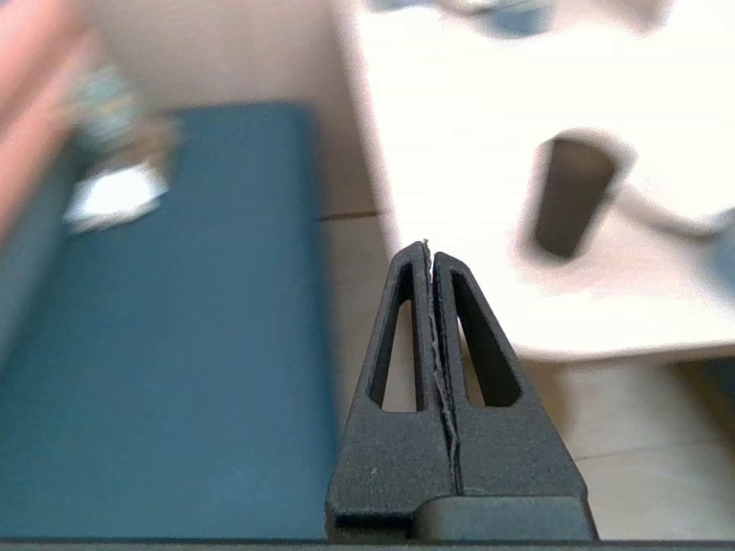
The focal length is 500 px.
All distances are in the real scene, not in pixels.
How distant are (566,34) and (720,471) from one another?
105.6cm

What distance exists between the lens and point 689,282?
50.8 centimetres

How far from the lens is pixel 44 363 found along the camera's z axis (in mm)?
793

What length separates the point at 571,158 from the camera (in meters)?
0.460

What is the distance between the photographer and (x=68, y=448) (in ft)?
2.253

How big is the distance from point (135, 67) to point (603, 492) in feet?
5.278

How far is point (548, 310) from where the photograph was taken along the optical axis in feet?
1.573

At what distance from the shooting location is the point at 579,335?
458mm

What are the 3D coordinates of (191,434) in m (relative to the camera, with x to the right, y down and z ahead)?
(-0.245, 0.223, 0.704)

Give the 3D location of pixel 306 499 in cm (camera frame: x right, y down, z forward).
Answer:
(-7.8, 29.3, 65.2)

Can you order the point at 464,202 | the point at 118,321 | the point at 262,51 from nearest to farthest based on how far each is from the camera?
the point at 464,202 < the point at 118,321 < the point at 262,51

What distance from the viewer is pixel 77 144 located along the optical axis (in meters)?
1.106

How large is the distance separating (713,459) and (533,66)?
100.7 centimetres

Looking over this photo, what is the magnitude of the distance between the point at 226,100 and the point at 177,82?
0.456 feet

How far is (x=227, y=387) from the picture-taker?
75.9 centimetres

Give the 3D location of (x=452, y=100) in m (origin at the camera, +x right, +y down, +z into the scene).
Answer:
(0.139, -0.281, 0.803)

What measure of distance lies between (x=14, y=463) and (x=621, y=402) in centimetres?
128.5

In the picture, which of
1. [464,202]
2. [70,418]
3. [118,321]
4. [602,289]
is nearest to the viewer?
[602,289]

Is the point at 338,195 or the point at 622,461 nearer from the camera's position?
the point at 622,461

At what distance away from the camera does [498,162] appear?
2.191 ft

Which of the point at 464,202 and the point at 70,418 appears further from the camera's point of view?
the point at 70,418

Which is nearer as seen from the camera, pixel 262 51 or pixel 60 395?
pixel 60 395

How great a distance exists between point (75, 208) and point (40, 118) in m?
0.203
